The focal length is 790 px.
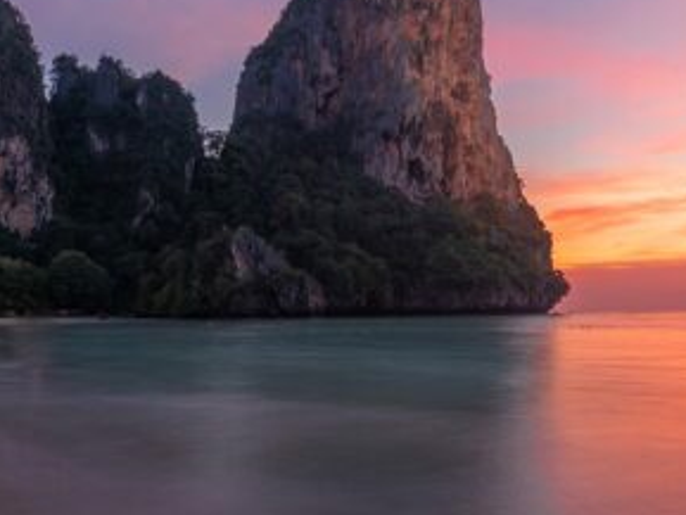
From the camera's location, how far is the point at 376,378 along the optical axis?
30.7 m

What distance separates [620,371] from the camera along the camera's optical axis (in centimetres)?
3804

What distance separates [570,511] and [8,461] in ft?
26.7

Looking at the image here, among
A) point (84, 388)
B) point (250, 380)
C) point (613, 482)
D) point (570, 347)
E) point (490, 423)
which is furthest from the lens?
point (570, 347)

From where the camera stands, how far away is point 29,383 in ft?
84.1

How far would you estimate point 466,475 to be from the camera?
478 inches

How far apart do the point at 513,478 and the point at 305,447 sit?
3.79 meters

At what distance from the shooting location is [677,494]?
11604 mm

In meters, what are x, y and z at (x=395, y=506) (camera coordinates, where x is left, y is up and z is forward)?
(-0.61, -3.07, 9.74)

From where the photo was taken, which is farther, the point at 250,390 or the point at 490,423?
the point at 250,390

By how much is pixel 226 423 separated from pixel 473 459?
6.02 meters

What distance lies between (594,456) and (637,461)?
0.71 meters

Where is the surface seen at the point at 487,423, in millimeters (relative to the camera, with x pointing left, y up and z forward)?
(-3202, -3826, 18570)

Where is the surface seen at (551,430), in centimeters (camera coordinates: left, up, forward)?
(-442, -380, 1790)

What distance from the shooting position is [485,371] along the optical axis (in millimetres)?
35368

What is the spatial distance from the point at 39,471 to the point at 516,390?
19.2 meters

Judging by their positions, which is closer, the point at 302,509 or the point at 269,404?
the point at 302,509

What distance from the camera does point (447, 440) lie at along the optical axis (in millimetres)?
15666

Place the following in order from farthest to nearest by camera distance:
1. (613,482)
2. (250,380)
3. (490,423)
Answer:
(250,380) > (490,423) > (613,482)

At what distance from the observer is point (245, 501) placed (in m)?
9.69

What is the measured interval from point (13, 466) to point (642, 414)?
16417 mm

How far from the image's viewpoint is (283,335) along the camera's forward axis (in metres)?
74.0

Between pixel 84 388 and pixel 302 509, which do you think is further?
pixel 84 388
